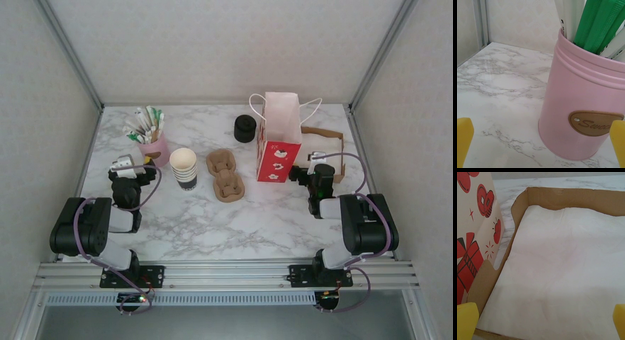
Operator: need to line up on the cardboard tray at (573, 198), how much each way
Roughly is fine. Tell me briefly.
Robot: Slide 43 mm right and 66 mm up.
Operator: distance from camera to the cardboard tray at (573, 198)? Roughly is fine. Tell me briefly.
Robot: Roughly 221 mm.
